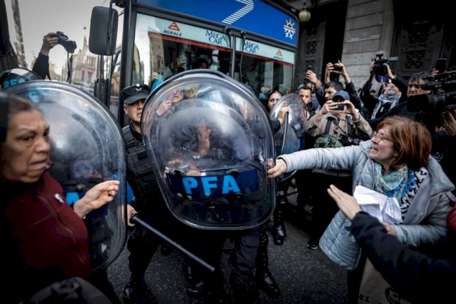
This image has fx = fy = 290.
**Question:** Depth comparison between the transparent riot shield at (84, 159) and the blue patterned scarf: which is farther?
A. the transparent riot shield
B. the blue patterned scarf
**Answer:** B

**Question:** What is the longest measurement of the transparent riot shield at (84, 159)?
A. 1.7 meters
B. 0.7 meters
C. 1.1 meters
**Answer:** B

**Question:** Along its longest axis, how long is the white paper at (378, 205)? (in m) A rough figure will do.
**Answer:** 0.3 meters

